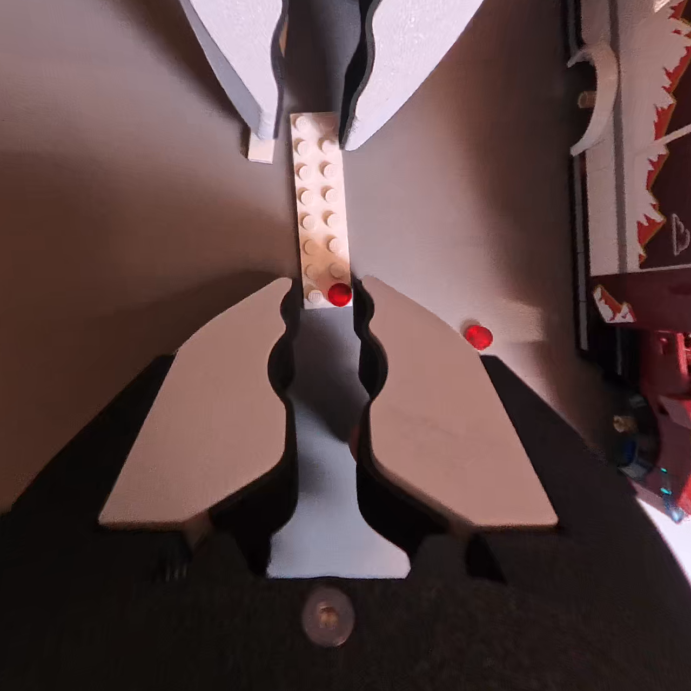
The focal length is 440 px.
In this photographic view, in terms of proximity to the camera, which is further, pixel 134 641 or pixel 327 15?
pixel 327 15

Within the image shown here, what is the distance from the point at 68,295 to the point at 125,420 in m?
0.087

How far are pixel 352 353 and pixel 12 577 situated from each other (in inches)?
4.17

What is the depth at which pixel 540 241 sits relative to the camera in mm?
149

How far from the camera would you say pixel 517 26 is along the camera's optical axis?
14.0 cm

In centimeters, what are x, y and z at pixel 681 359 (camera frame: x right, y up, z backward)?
(8.8, -0.3, -11.8)

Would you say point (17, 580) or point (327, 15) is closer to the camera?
point (17, 580)

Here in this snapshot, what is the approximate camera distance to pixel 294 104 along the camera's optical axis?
0.139 meters

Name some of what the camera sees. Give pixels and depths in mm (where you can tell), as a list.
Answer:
- thin white tile [261,149]: 138 mm
- loose red stud [477,335]

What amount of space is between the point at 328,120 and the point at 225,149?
36mm

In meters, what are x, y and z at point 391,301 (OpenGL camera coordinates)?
(0.012, 0.012, -0.114)

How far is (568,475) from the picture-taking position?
0.239 feet

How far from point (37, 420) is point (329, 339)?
0.335ft

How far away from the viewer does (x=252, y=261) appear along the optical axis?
0.144 meters

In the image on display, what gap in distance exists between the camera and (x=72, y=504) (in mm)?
66

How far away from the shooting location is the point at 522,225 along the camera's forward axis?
148 millimetres

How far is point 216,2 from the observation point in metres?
0.089
